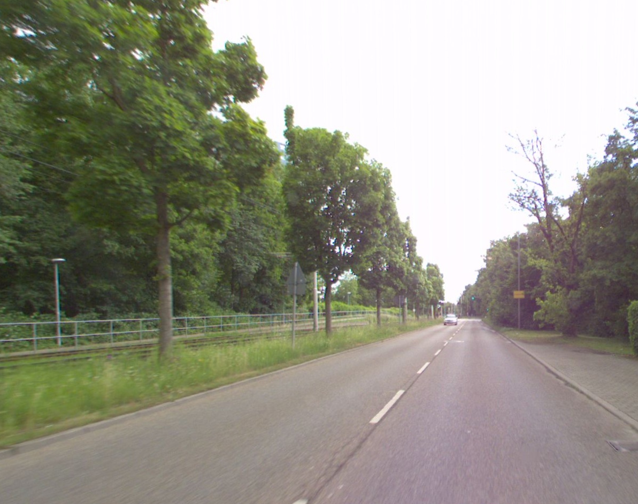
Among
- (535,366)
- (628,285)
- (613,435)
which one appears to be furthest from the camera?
(628,285)

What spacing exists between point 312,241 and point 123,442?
17.0 m

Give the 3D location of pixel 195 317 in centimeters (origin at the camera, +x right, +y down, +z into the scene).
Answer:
(-807, 468, 4027)

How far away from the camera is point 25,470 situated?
5.96 meters

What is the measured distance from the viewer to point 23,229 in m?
29.9

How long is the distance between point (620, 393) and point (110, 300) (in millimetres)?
30271

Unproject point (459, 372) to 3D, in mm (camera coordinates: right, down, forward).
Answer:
(3611, 3083, 12938)

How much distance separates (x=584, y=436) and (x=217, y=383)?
7730 millimetres

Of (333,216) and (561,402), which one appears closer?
(561,402)

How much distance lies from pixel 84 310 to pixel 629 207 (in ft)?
94.1

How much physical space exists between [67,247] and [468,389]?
2545 centimetres

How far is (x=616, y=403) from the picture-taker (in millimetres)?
7352

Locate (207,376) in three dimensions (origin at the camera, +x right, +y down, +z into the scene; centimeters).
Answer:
(-223, 266, 1199)

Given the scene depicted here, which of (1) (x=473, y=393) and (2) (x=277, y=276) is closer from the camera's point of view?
(1) (x=473, y=393)

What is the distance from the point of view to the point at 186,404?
31.7ft

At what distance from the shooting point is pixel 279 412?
8352 mm

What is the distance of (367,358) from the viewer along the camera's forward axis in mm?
17796

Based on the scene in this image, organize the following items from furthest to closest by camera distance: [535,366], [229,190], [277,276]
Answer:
[277,276] → [535,366] → [229,190]

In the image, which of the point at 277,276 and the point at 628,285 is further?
the point at 277,276

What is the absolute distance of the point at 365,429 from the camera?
6.78 metres

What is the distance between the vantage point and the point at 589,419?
6.40 m

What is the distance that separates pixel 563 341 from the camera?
75.6 feet

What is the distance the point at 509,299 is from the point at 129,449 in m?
41.7
